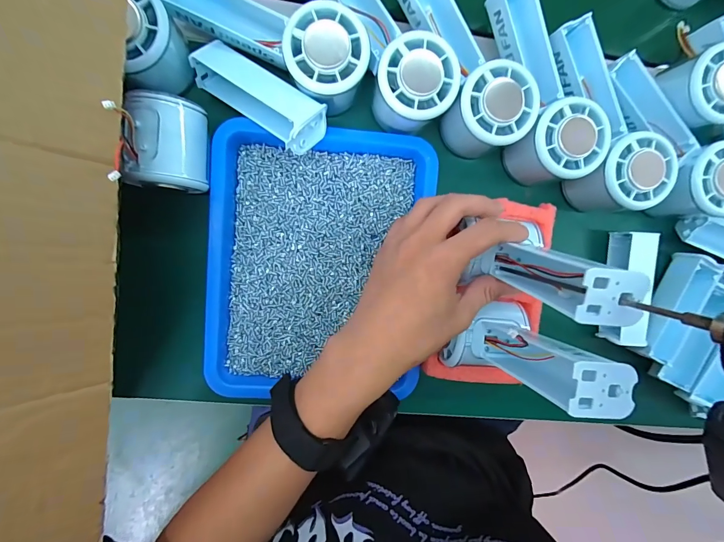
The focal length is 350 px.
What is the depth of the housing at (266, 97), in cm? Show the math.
Edges: (188, 56), (323, 138)
Physical size: about 11.5 cm
Size in the image = sqrt((323 - 188)^2 + (138 - 56)^2) = 158 px
Depth = focal length * physical size / size in the image = 350 * 11.5 / 158 = 25.5 cm
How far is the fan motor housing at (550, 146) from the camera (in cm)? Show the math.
Edges: (504, 148), (609, 148)
Physical size: about 8.4 cm
Size in the image = 609 - 504 = 105 px
Depth = focal length * physical size / size in the image = 350 * 8.4 / 105 = 28.0 cm
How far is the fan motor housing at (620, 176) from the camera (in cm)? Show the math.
Edges: (577, 210), (667, 139)
Physical size: about 9.4 cm
Size in the image = sqrt((667 - 577)^2 + (210 - 139)^2) = 115 px
Depth = focal length * physical size / size in the image = 350 * 9.4 / 115 = 28.6 cm
